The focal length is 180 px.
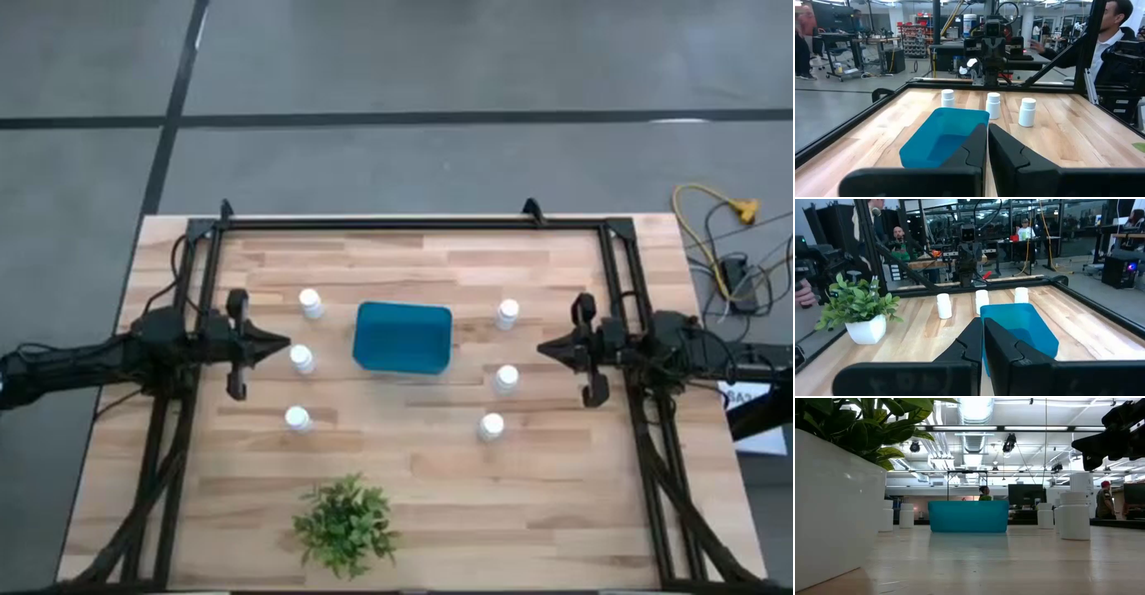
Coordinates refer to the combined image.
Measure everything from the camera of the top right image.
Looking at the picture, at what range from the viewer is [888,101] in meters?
0.617

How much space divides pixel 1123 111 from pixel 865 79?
12.438ft

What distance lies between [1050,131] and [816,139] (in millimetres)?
557

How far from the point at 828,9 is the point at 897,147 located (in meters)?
3.939

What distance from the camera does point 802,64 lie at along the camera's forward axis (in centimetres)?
326.5

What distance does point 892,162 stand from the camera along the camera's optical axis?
34.7 cm

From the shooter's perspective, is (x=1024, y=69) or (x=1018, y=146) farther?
(x=1024, y=69)

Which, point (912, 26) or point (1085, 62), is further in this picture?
point (912, 26)

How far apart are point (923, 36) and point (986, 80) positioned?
3823 millimetres

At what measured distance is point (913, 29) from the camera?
4.064m

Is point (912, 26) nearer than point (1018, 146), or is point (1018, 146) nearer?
point (1018, 146)

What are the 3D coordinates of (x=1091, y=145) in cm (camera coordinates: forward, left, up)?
(40.9, -28.0, -10.6)

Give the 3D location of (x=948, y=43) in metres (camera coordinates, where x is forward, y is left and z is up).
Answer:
(1.202, 0.154, 0.385)

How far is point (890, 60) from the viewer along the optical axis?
143.54 inches

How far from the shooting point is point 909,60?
4621mm

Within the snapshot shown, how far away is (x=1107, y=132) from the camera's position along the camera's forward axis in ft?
1.511

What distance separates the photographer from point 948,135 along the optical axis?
0.421m
